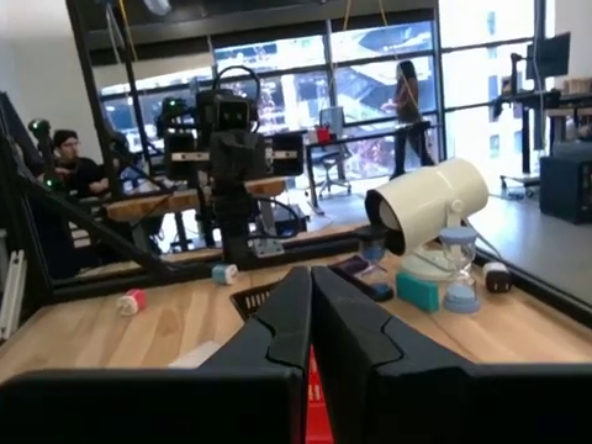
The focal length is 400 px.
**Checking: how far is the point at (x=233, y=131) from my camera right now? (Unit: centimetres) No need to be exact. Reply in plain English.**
Around 53 cm.

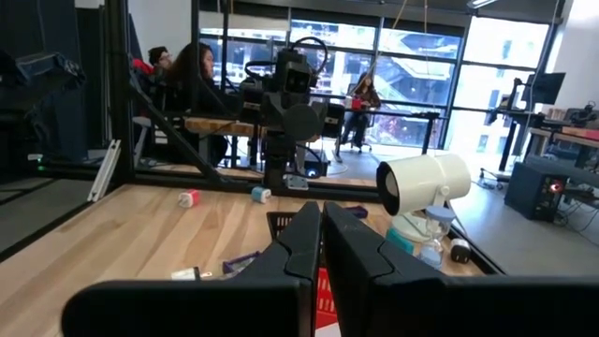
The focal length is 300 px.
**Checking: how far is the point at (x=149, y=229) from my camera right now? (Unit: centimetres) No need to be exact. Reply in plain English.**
Around 54 cm.

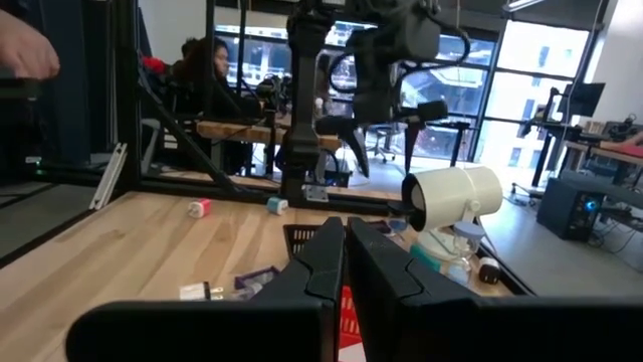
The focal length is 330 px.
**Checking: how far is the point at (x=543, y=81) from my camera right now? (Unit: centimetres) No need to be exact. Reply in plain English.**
Around 392 cm.

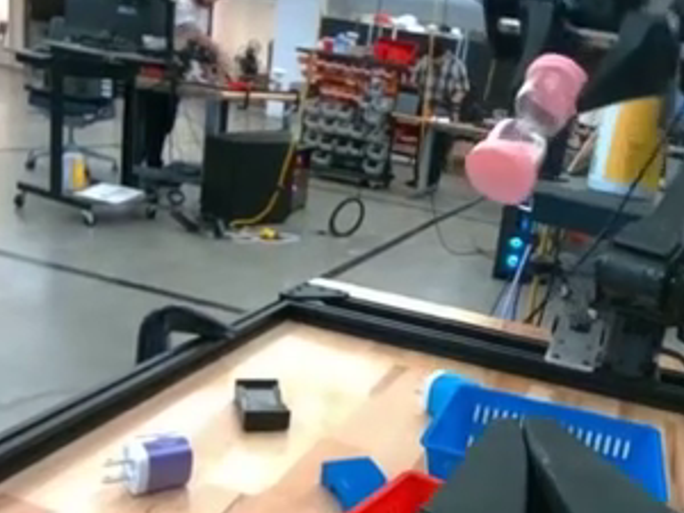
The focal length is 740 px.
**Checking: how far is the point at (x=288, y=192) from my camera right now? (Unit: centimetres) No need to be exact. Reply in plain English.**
Around 488 cm.

